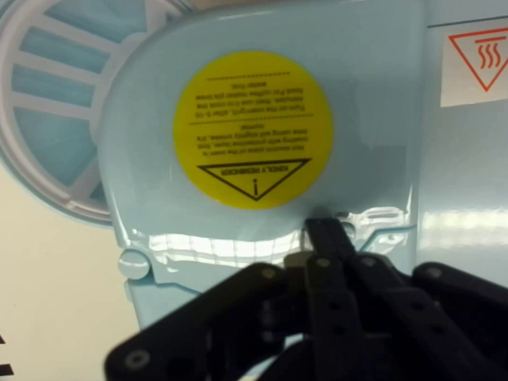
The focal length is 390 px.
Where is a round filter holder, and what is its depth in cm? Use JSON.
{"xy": [52, 81], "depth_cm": 18.9}
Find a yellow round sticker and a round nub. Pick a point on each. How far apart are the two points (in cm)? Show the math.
Yellow round sticker: at (254, 129), depth ≈ 16.8 cm
Round nub: at (133, 264), depth ≈ 19.7 cm
Gap across the image ≈ 8.6 cm
Depth gap = 19.7 − 16.8 = 2.9 cm
Distance = √(gap across the image² + depth gap²) = √(8.6² + 2.9²) = 9.1 cm
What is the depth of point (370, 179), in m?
0.173
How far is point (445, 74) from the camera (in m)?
0.158
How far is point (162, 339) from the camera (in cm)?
9.3
